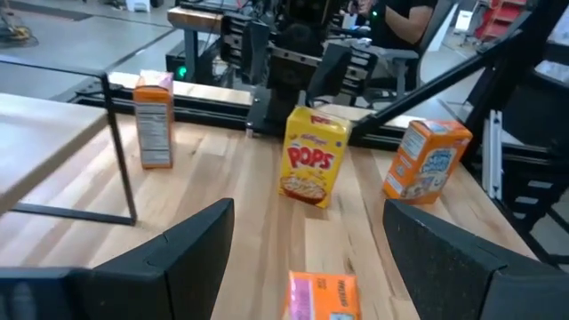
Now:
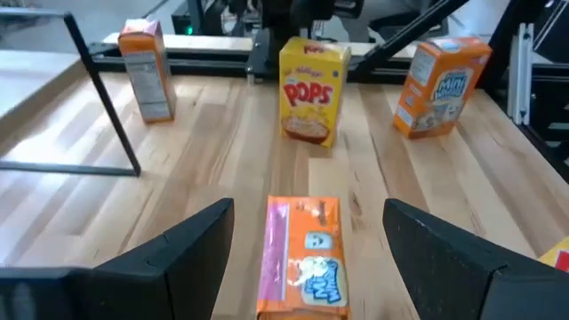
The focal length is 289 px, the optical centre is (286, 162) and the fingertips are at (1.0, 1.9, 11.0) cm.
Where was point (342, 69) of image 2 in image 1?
[345, 140]
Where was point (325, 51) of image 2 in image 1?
[331, 122]
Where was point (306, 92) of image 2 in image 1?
[308, 156]
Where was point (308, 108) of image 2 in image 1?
[308, 171]
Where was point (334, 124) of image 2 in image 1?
[331, 188]
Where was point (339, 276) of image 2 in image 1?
out of view
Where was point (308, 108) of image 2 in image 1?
[309, 171]
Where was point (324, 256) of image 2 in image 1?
out of view
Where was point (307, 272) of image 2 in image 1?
out of view
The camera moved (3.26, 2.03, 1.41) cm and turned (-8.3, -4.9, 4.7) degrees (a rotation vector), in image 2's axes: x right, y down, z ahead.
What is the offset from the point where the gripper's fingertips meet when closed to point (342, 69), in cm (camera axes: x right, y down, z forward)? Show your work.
Match in image 1: (345, 140)
Lens distortion: small
Without the rotation = (345, 140) rotated by (8.3, 4.9, -4.7) degrees = (369, 90)
Disparity in x = 369 - 342 = 27 px
Pixels from centre = 369 - 286 = 83 px
Depth = (focal length · move right - pixels from centre · move ahead) / disparity = (289 · 3.26 - 83 · 1.41) / 27 = (942.14 - 117.03) / 27 = 825.11 / 27 = 30.6 cm
Right of the camera = (x - centre x) · depth / focal length = (342 - 286) · 30.6 / 289 = 5.9 cm
Down from the camera = (y - centre y) · depth / focal length = (69 - 162) · 30.6 / 289 = -9.8 cm
From the fingertips = (right, down, depth) - fingertips = (5.9, -9.8, 30.6) - (1.0, 1.9, 11.0) = (4.9, -11.7, 19.6) cm
Between the fingers? no
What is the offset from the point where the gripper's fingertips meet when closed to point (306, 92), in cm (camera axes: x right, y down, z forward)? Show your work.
Match in image 1: (308, 156)
Lens distortion: small
Without the rotation = (308, 156) rotated by (8.3, 4.9, -4.7) degrees = (331, 111)
Disparity in x = 331 - 306 = 25 px
Pixels from centre = 331 - 286 = 45 px
Depth = (focal length · move right - pixels from centre · move ahead) / disparity = (289 · 3.26 - 45 · 1.41) / 25 = (942.14 - 63.45) / 25 = 878.69 / 25 = 35.1 cm
Right of the camera = (x - centre x) · depth / focal length = (306 - 286) · 35.1 / 289 = 2.4 cm
Down from the camera = (y - centre y) · depth / focal length = (92 - 162) · 35.1 / 289 = -8.5 cm
From the fingertips = (right, down, depth) - fingertips = (2.4, -8.5, 35.1) - (1.0, 1.9, 11.0) = (1.4, -10.4, 24.1) cm
Between the fingers? no
